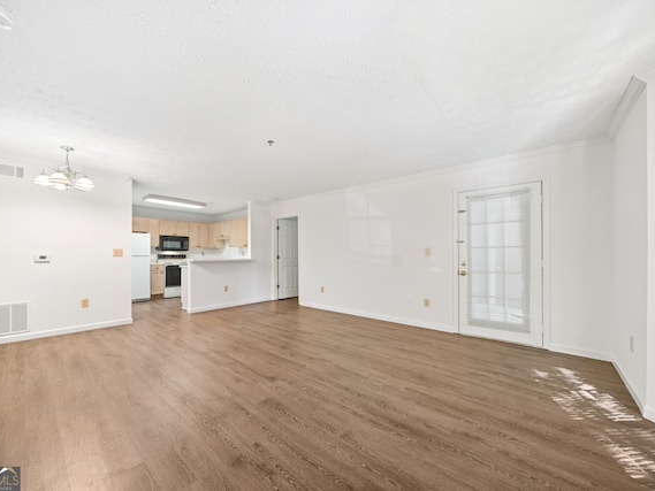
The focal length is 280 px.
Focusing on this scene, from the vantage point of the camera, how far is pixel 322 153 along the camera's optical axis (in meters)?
3.54

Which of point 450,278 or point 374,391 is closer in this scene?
point 374,391

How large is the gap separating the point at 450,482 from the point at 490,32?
2.45m

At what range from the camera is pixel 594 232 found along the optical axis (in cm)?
324

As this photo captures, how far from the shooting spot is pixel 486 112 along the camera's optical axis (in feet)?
8.41

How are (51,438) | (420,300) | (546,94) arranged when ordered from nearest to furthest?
(51,438) → (546,94) → (420,300)

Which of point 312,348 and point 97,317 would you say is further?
point 97,317

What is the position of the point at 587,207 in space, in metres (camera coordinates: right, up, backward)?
(2.92, 0.43, -3.28)

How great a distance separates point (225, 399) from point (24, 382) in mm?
1967

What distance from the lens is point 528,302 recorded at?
363 centimetres

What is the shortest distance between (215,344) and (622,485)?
361 centimetres

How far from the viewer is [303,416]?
2001 millimetres

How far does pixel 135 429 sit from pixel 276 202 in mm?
5590

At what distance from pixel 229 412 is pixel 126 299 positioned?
12.0ft

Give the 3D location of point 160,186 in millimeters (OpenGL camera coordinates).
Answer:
(-3095, 1081, -4994)

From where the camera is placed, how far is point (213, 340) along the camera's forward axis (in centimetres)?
370

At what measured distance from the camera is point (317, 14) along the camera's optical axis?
1447 mm

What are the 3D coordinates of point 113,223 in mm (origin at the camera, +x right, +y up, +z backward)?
(-3497, 354, -4368)

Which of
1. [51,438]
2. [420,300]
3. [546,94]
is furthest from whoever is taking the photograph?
[420,300]

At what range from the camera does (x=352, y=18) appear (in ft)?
4.88

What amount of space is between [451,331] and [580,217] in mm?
2095

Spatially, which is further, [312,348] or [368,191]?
[368,191]

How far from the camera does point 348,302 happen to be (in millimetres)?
5496
